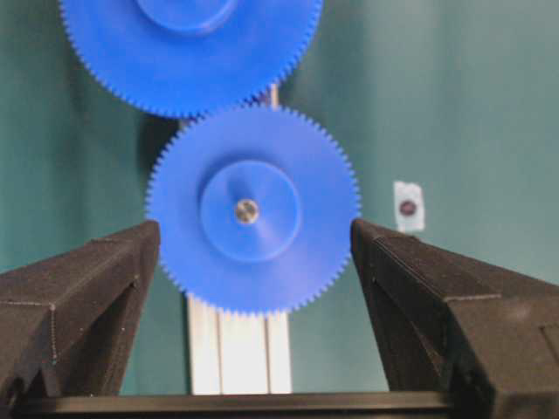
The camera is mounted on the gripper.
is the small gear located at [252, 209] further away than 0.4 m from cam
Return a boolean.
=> False
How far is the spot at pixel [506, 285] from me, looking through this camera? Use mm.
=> 101 mm.
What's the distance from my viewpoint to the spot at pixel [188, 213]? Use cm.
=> Its depth is about 31.8 cm.
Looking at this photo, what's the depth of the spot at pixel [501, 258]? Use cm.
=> 36.1 cm, roughly.
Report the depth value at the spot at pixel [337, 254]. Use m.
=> It's roughly 0.314 m from the lens.
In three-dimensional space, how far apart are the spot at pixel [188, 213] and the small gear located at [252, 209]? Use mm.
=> ~48 mm
